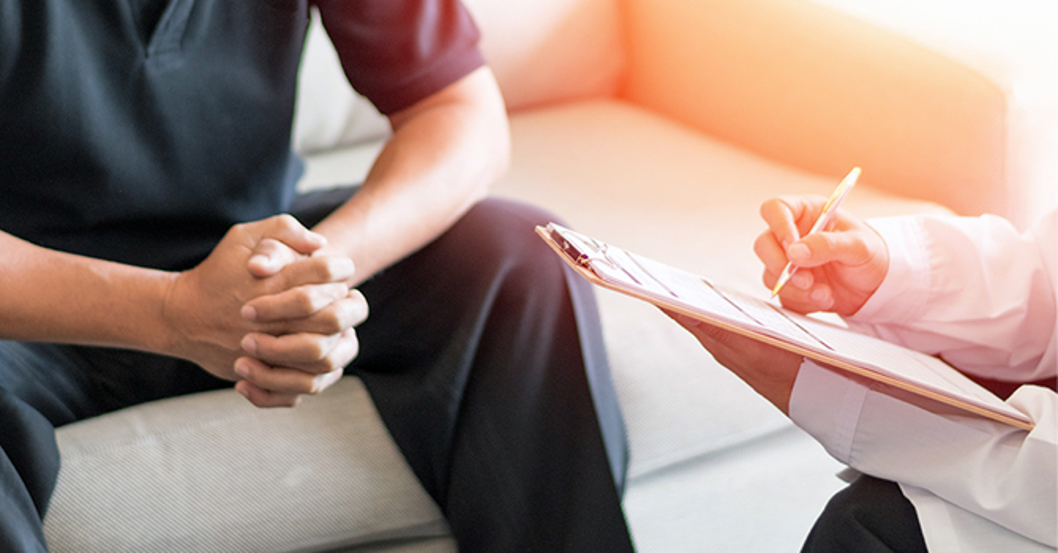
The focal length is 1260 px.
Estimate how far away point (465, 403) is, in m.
0.975
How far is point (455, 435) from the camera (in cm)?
97.4
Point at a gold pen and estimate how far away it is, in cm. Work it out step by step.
Location: (821, 221)
Opposite edges: (772, 296), (858, 168)
Apparent span = √((858 - 772)² + (296 - 168)²) = 154 px
Real span ≈ 10.1 cm
Distance from the camera = focal length × real span / apparent span = 1260 × 10.1 / 154 = 82.6 cm
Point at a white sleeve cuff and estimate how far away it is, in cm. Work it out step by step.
Location: (899, 274)
Opposite edges: (889, 321), (910, 217)
Apparent span = √((910 - 889)² + (321 - 217)²) = 106 px
Real span ≈ 7.5 cm
Distance from the camera = focal length × real span / apparent span = 1260 × 7.5 / 106 = 89.2 cm
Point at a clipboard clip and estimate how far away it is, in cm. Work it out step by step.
Location: (585, 250)
Opposite edges: (545, 228), (641, 283)
Apparent span = √((641 - 545)² + (283 - 228)²) = 111 px
Real span ≈ 6.2 cm
Distance from the camera = focal length × real span / apparent span = 1260 × 6.2 / 111 = 70.4 cm
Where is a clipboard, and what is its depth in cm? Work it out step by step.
Location: (777, 323)
Opposite edges: (540, 233), (1028, 422)
Apparent span = √((1028 - 540)² + (422 - 233)²) = 523 px
Real span ≈ 30.5 cm
Distance from the camera = focal length × real span / apparent span = 1260 × 30.5 / 523 = 73.5 cm
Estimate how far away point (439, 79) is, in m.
1.079
